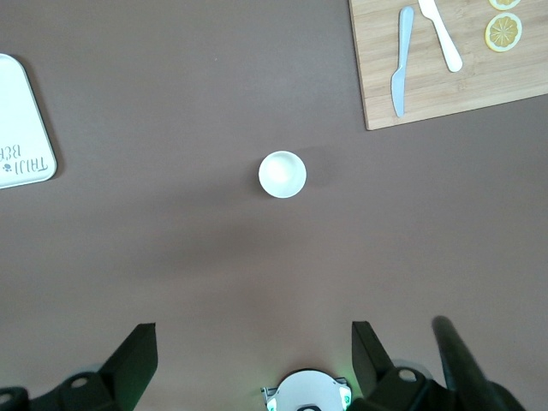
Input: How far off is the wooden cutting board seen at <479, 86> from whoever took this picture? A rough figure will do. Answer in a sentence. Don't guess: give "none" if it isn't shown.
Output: The wooden cutting board seen at <479, 86> has a depth from the camera of 58 cm.
